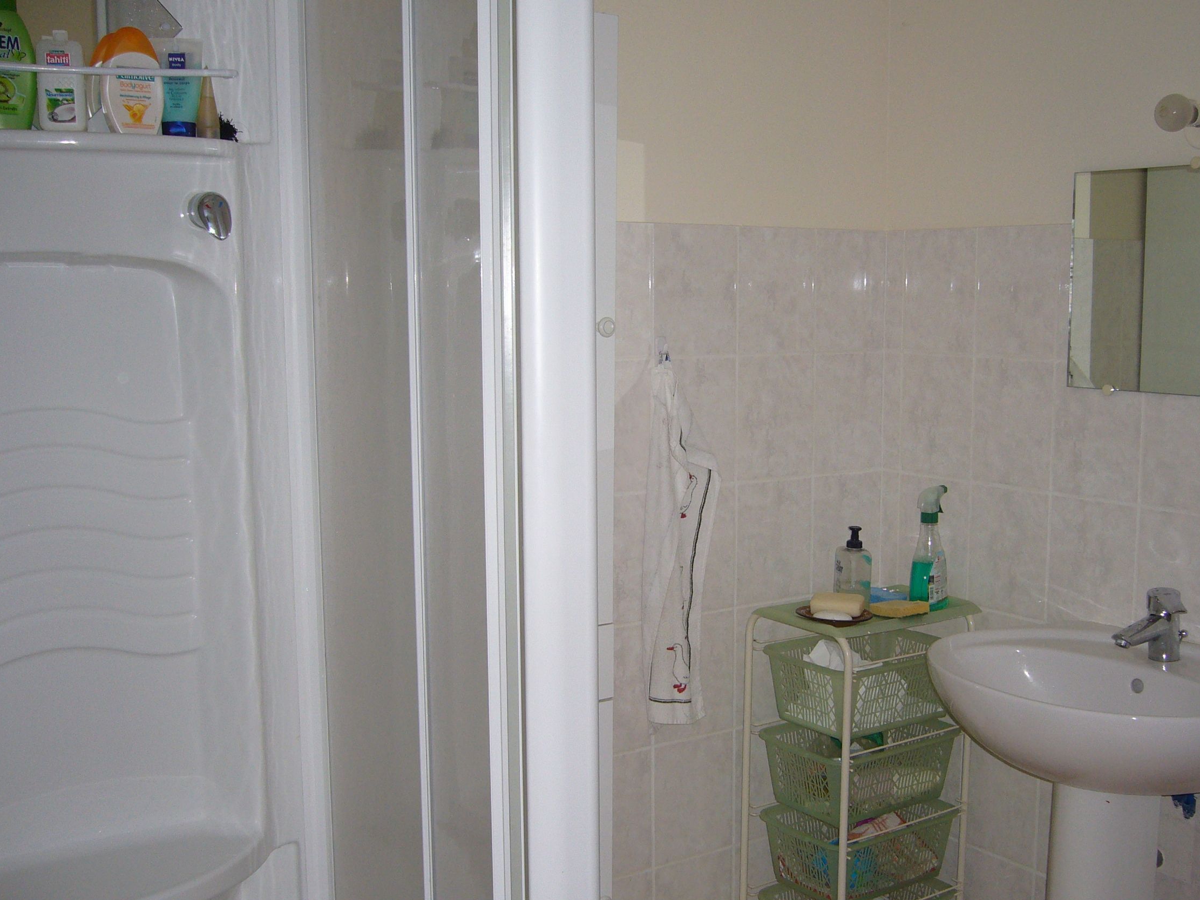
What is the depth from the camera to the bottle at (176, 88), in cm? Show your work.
Opposite edges: (177, 38), (187, 136)
Real size across the view ~ 13.7 cm
Size in pixels = sqrt((187 - 177)**2 + (136 - 38)**2) = 99 px
Focal length ~ 1400 px
Distance from the camera = focal length * real size / size in pixels = 1400 * 13.7 / 99 = 193.7 cm
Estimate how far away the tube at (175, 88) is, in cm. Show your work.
Opposite edges: (176, 38), (184, 135)
Real size across the view ~ 13.6 cm
Size in pixels = sqrt((184 - 176)**2 + (135 - 38)**2) = 97 px
Distance from the camera = focal length * real size / size in pixels = 1400 * 13.6 / 97 = 196.3 cm
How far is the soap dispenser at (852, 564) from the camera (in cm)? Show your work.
Opposite edges: (856, 525), (850, 593)
Real size across the view ~ 12.8 cm
Size in pixels = sqrt((856 - 850)**2 + (593 - 525)**2) = 68 px
Distance from the camera = focal length * real size / size in pixels = 1400 * 12.8 / 68 = 263.5 cm
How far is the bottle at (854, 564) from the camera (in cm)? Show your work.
Opposite edges: (856, 525), (850, 593)
Real size across the view ~ 12.8 cm
Size in pixels = sqrt((856 - 850)**2 + (593 - 525)**2) = 68 px
Distance from the camera = focal length * real size / size in pixels = 1400 * 12.8 / 68 = 263.5 cm
